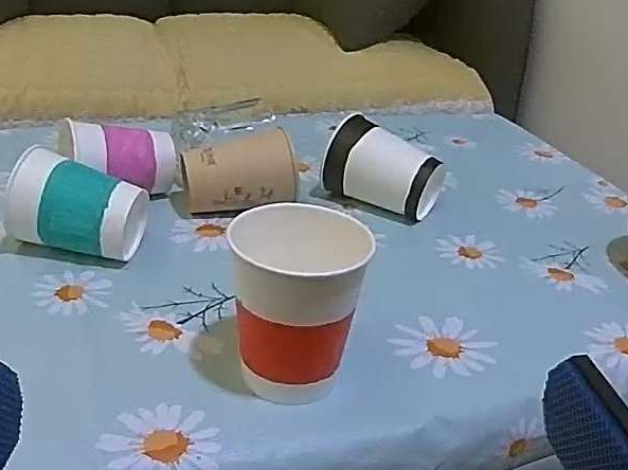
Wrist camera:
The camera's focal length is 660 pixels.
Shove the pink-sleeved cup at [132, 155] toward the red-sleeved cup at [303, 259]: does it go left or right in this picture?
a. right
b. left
a. right
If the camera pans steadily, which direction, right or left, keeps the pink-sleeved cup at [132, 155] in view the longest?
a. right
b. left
b. left
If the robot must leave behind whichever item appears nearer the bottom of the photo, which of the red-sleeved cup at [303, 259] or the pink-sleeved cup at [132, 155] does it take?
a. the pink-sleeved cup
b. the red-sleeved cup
a. the pink-sleeved cup
